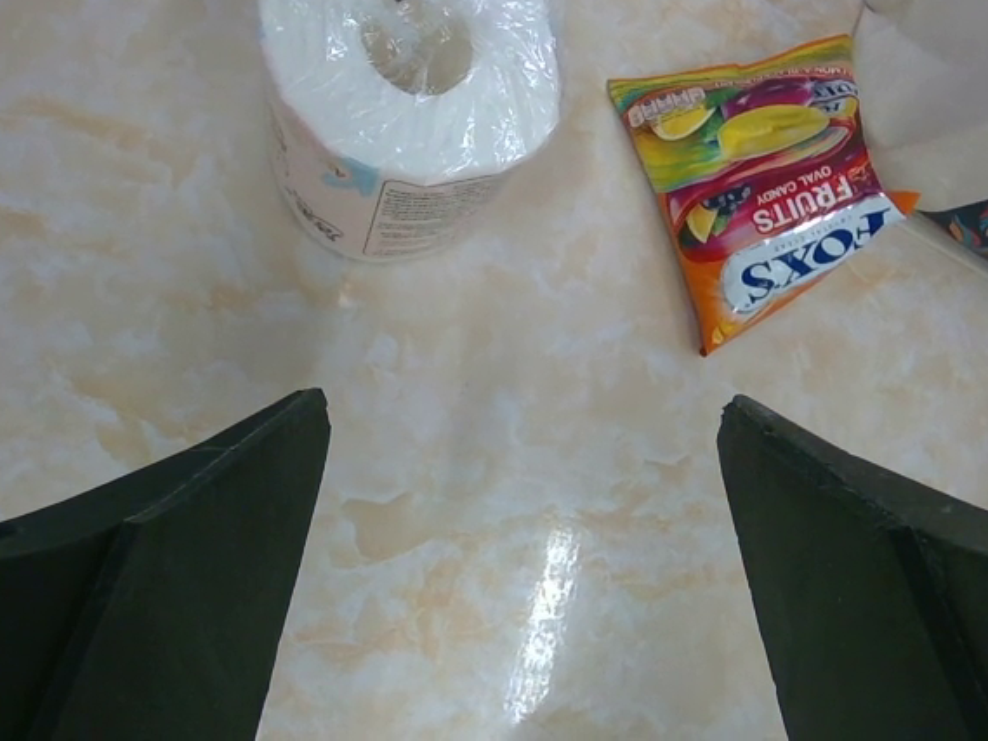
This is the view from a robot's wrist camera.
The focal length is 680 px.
How far is the toilet roll at (410, 42) beyond where the jaws currently end, along the gripper axis?

Approx. 13.8 cm.

Along the approach direction, how far is the snack packet past the fingertips?

Approx. 20.4 cm.

